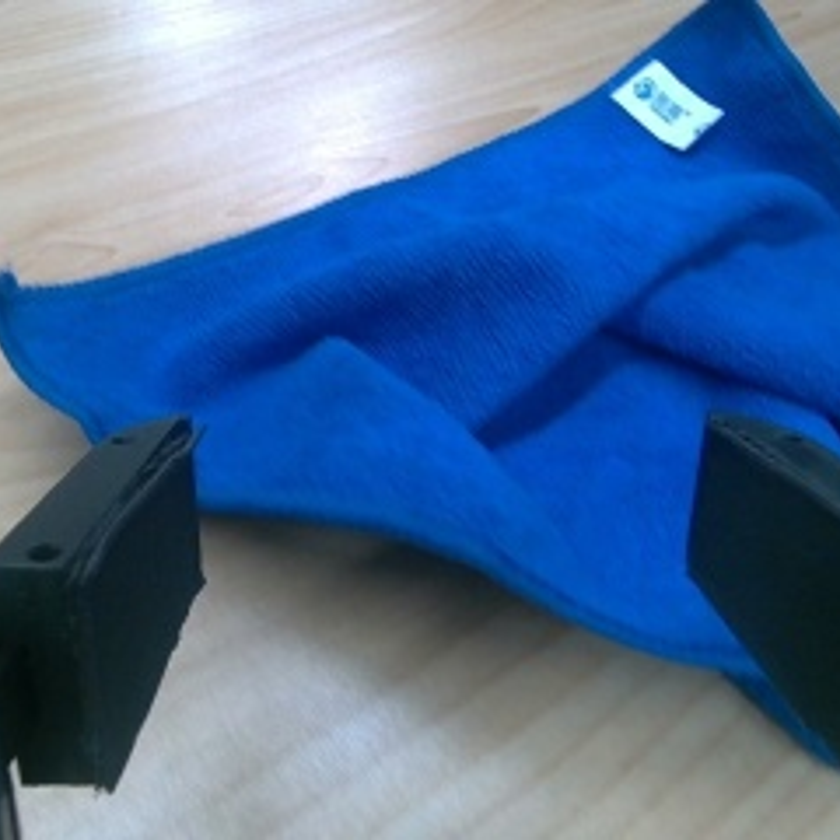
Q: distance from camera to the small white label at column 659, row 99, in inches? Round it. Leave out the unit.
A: 11
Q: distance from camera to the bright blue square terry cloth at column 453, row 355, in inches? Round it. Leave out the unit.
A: 7
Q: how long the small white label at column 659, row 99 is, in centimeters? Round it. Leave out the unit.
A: 3
